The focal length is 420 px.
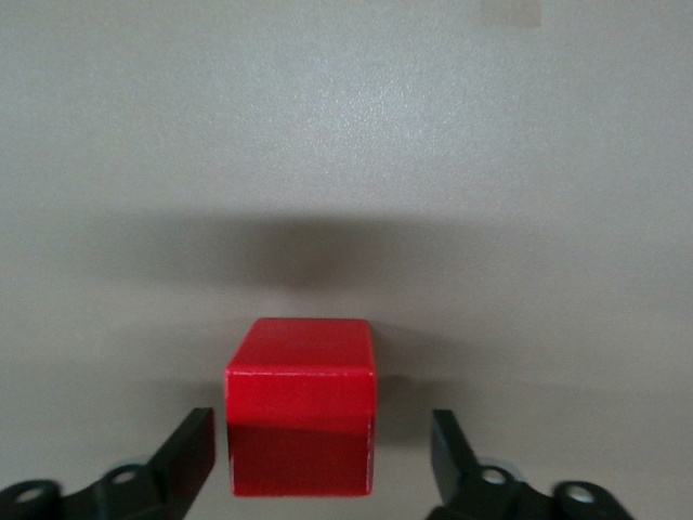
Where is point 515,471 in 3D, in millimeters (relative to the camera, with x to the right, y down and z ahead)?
(80, 100, 200)

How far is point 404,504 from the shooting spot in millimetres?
203

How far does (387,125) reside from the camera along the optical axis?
16.6 centimetres

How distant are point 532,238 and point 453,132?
0.183 feet

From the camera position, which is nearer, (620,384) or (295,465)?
(295,465)

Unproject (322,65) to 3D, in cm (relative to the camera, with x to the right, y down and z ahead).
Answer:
(-1.1, -7.7, 16.1)

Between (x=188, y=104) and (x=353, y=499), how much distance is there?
0.192 m

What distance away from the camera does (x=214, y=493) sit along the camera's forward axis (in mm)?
200

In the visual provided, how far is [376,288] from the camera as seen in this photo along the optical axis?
0.591 ft

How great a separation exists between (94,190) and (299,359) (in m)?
0.110

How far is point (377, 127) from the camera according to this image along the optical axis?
0.166m

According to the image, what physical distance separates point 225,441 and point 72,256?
0.350ft

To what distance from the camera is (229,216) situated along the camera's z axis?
0.173 metres

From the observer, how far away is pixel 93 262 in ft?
0.577

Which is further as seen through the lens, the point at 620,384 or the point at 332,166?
the point at 620,384

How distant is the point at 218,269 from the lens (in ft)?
0.581

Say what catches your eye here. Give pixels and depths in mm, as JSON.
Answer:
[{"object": "red block", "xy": [301, 423], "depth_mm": 139}]
